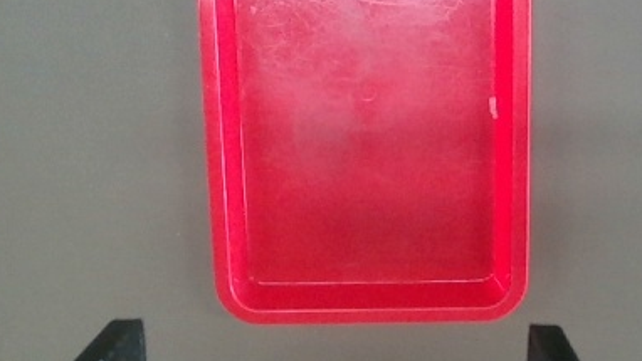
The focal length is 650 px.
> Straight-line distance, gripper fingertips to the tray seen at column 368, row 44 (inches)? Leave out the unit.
16
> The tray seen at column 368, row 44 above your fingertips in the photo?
yes
